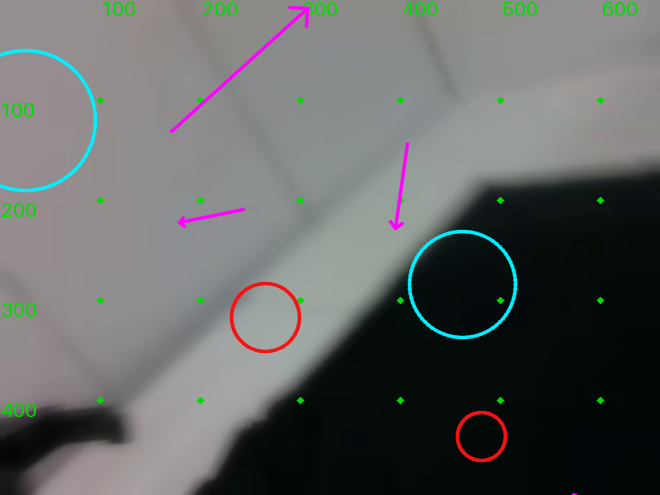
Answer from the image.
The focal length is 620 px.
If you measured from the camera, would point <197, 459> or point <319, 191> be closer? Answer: point <197, 459>
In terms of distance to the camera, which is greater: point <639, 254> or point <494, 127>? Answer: point <494, 127>
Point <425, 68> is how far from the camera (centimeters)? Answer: approx. 108.2 cm
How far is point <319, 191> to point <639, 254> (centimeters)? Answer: approx. 53.4 cm
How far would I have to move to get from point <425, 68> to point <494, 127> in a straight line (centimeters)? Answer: approx. 15.9 cm
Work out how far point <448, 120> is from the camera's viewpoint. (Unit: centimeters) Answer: approx. 113.0 cm
